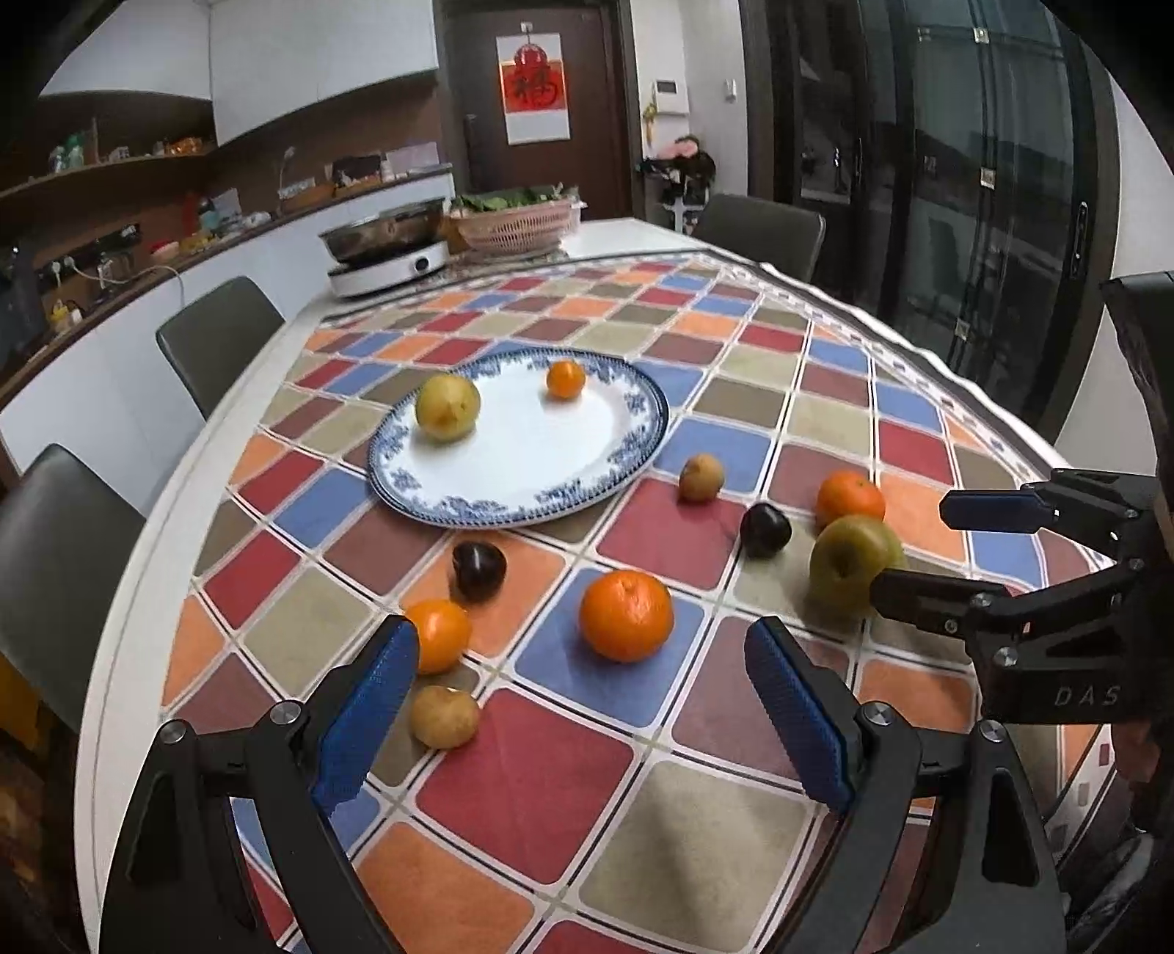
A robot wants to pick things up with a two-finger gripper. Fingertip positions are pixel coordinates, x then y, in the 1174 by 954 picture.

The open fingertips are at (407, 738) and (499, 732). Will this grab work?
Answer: Yes

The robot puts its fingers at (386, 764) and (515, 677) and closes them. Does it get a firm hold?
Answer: Yes

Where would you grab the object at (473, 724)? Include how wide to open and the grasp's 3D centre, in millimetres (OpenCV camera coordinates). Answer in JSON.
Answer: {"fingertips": [[410, 762], [492, 685]], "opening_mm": 50, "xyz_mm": [-54, 93, 164]}

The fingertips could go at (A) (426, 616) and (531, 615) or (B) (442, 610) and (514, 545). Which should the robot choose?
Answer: B

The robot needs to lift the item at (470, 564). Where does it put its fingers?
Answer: [[441, 596], [528, 561]]

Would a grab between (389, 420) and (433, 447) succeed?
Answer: No

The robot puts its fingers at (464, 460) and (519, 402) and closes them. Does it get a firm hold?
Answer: No

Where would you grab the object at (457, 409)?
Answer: [[406, 434], [497, 406]]

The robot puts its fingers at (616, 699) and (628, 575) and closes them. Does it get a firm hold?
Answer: Yes

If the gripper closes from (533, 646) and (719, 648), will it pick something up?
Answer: Yes

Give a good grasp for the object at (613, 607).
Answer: [[556, 632], [696, 631]]

